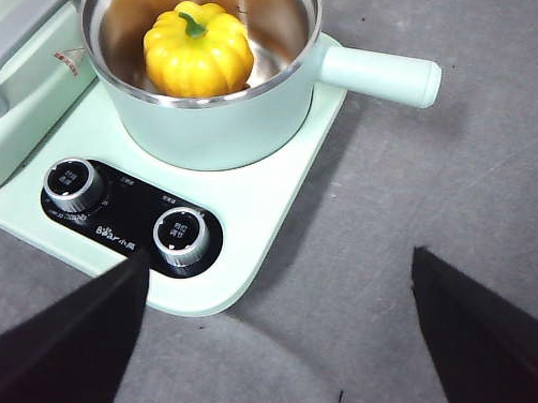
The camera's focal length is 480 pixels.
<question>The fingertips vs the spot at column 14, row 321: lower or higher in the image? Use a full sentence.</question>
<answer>In the image, the fingertips appear higher than the spot at column 14, row 321.</answer>
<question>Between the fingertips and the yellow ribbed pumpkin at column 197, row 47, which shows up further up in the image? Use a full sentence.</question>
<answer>The yellow ribbed pumpkin at column 197, row 47 is further up in the image.</answer>
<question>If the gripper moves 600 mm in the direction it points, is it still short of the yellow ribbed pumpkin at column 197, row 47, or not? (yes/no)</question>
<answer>No</answer>
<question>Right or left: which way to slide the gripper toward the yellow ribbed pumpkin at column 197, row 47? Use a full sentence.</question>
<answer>The side of the gripper that the yellow ribbed pumpkin at column 197, row 47 is on is the left.</answer>
